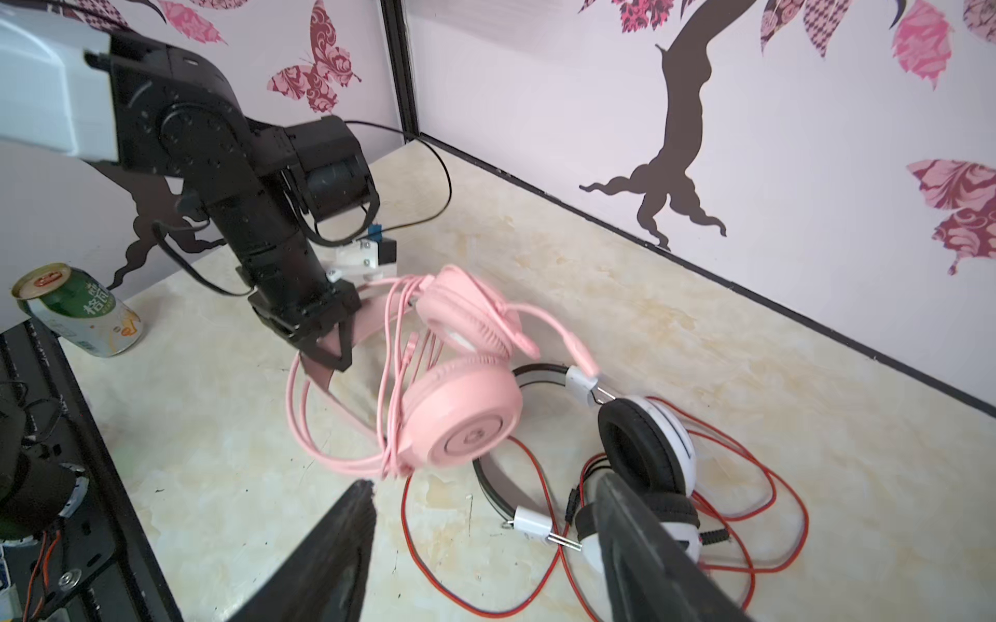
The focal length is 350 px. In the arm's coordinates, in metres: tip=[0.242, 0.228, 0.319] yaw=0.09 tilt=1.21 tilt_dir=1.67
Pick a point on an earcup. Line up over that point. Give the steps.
Earcup: pixel (461, 405)
Where the gripper would land: (482, 594)
Offset right in the picture: about -0.015 m
Offset up in the picture: about 0.090 m
Picture right, in the arm's axes = (cos(yaw), sin(yaw)) = (cos(0.09), sin(0.09)) = (0.996, 0.090)
Picture up, in the arm's axes = (-sin(yaw), cos(yaw)) = (-0.090, 0.996)
Move = offset right * picture right + offset up * picture up = -0.015 * (0.996, 0.090) + 0.090 * (-0.090, 0.996) = (-0.023, 0.088) m
Goal = tip + move = (0.242, 0.228) + (-0.023, 0.088) = (0.219, 0.316) m
Length of the move = sqrt((-0.023)^2 + 0.088^2) = 0.091 m
Already lined up (within 0.02 m)? 0.091 >= 0.02, so no
